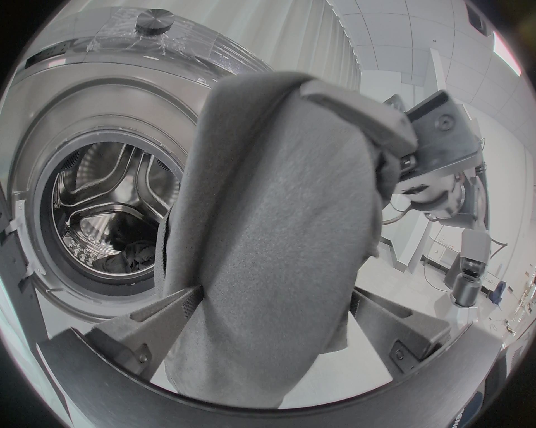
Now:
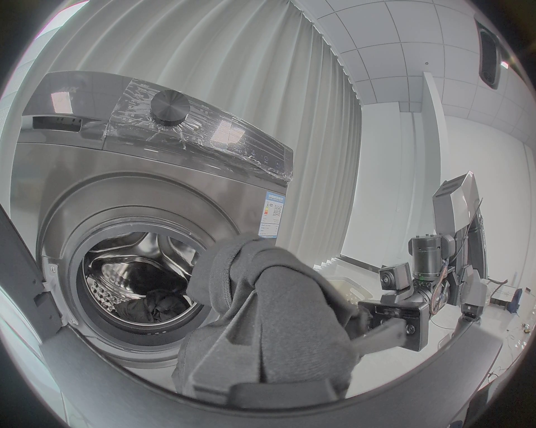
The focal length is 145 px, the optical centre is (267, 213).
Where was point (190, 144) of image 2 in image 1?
[170, 50]
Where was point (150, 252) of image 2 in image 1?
[130, 199]
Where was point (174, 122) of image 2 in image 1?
[157, 30]
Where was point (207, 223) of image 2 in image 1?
[181, 135]
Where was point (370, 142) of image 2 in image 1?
hidden
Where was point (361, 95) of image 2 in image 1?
[362, 60]
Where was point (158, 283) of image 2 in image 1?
[138, 235]
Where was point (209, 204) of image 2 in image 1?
[185, 112]
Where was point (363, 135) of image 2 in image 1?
hidden
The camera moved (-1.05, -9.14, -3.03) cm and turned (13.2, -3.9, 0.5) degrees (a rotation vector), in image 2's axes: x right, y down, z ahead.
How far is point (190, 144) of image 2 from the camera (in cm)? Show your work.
Match in image 1: (170, 50)
Lens distortion: too large to triangulate
Depth ~ 19.2 cm
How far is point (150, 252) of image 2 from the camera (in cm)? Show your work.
Match in image 1: (130, 199)
Lens distortion: too large to triangulate
Depth ~ 40.9 cm
